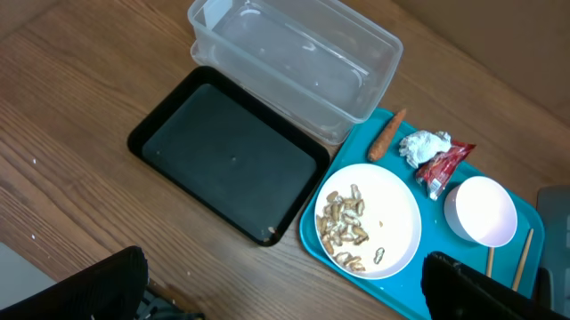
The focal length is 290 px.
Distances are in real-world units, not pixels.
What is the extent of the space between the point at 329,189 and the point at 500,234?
0.31 meters

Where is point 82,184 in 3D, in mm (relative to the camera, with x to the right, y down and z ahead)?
(-299, 34, 421)

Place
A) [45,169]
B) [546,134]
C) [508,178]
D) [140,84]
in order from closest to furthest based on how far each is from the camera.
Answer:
[45,169] → [140,84] → [508,178] → [546,134]

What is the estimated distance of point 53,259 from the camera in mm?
388

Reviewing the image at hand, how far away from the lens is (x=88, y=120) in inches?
17.64

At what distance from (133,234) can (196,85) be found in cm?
25.7

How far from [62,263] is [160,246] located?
0.413ft

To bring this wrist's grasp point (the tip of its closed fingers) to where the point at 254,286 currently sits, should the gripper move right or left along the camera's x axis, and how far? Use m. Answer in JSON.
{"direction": "left", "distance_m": 0.046}

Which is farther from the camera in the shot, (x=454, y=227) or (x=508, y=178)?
(x=508, y=178)

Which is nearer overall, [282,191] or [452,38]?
[282,191]

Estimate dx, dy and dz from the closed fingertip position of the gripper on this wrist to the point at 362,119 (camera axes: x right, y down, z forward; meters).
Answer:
(0.114, -0.095, 0.330)

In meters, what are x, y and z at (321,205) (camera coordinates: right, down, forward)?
(0.058, 0.073, 0.474)

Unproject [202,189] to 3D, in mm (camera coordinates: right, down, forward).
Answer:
(-130, 45, 452)

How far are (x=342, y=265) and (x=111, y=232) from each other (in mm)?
345

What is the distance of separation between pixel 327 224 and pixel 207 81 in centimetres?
31.6

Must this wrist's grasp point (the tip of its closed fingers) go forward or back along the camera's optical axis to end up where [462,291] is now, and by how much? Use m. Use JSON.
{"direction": "back", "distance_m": 0.020}

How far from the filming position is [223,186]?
1.506 feet

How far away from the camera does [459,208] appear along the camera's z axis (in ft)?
1.67

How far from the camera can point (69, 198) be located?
0.41 metres

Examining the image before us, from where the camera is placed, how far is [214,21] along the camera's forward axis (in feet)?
1.61

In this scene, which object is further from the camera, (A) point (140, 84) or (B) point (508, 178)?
(B) point (508, 178)

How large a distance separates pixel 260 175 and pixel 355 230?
0.18 metres

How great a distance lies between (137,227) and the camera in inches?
16.52

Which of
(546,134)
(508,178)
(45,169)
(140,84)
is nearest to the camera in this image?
(45,169)

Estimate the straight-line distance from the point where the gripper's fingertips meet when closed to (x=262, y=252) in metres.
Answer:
0.37

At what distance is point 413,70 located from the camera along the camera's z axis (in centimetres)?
60.8

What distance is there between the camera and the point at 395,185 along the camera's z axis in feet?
1.64
